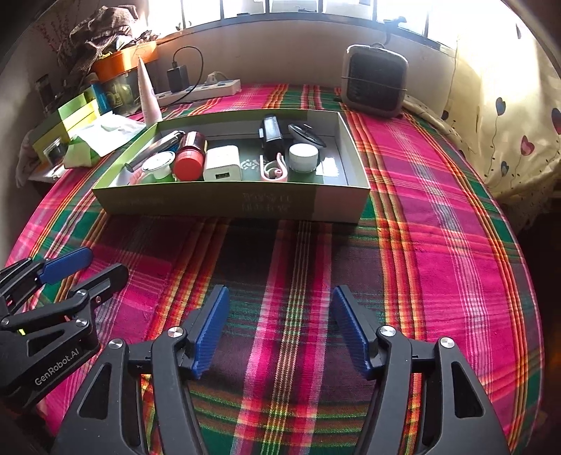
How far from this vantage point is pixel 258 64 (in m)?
0.46

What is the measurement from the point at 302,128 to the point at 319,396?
24.6 centimetres

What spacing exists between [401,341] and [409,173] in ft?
0.68

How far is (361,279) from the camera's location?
131 millimetres

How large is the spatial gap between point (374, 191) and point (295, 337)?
14.4cm

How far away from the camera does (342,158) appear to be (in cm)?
21.1

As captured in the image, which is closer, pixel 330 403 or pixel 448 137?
pixel 330 403

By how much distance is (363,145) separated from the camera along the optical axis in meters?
0.24

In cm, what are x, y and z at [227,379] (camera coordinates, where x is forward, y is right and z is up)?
(9.4, -2.7, -7.7)

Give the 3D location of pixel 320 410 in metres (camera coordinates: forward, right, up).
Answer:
(0.083, 0.021, -0.091)

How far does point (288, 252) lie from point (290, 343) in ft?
0.20

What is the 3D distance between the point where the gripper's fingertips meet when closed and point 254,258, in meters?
0.03

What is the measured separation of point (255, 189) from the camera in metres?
0.14

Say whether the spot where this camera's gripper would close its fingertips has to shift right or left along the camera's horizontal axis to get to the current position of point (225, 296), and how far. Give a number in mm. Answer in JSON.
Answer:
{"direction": "left", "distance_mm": 30}

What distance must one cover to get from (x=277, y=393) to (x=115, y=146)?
1.289 feet

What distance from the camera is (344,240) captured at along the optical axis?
150 mm

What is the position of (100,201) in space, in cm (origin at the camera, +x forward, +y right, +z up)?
(15.5, -17.3, 3.3)

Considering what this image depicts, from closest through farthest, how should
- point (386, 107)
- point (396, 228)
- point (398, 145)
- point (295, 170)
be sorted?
point (396, 228), point (295, 170), point (398, 145), point (386, 107)

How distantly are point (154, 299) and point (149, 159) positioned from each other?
12.8 cm

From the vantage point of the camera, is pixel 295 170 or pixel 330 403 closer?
pixel 330 403

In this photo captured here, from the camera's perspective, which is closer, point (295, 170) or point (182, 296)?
point (182, 296)

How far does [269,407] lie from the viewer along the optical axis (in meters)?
0.09

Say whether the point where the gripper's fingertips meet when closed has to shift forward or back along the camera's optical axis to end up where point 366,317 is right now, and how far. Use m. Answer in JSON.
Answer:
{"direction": "back", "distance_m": 0.047}

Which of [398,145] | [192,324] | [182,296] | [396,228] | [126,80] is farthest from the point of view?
[126,80]

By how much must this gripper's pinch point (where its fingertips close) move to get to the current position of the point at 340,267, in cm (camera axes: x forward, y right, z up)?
(0.8, 4.0, 1.5)

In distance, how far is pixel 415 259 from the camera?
0.451 feet

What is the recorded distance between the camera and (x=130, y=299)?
0.12 metres
